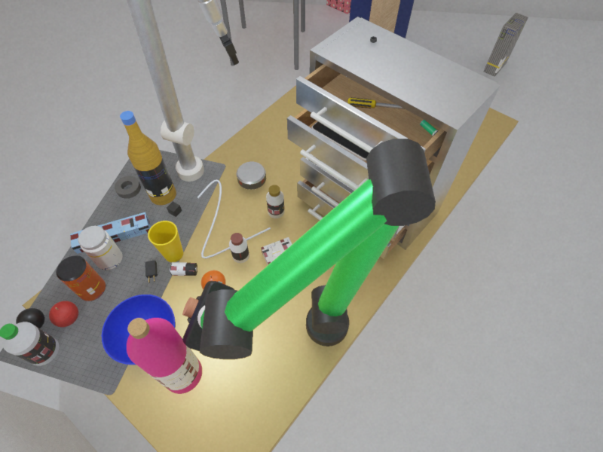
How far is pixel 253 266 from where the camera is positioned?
3.556 feet

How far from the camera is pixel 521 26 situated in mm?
2227

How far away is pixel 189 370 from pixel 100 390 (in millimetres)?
238

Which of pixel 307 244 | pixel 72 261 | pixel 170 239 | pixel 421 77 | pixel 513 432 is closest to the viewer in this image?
pixel 307 244

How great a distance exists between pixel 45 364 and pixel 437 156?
38.12 inches

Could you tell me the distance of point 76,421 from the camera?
1.433 metres

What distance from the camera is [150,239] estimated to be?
39.40 inches

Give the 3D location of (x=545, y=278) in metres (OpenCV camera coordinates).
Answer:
(1.011, 0.217, 1.729)

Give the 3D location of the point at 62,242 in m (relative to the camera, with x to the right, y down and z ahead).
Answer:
(-1.039, 0.071, 1.818)

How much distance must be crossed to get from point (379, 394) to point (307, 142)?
1002mm

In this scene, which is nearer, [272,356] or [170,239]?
[272,356]

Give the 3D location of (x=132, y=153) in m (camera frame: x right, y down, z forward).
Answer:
(-0.414, -0.178, 1.022)

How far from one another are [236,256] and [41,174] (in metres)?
1.494

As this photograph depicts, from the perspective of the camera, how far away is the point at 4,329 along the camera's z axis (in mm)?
844

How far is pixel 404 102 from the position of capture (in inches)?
30.93

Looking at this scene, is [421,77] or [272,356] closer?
[421,77]

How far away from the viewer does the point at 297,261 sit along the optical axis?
560 mm

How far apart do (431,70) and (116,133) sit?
5.972 feet

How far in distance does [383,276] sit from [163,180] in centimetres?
63.4

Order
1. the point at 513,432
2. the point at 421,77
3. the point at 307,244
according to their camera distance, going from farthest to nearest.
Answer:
1. the point at 513,432
2. the point at 421,77
3. the point at 307,244

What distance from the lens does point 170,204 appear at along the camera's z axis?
115.6 centimetres

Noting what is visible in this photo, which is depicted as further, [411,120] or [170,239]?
[170,239]

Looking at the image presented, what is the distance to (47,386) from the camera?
149.4 centimetres
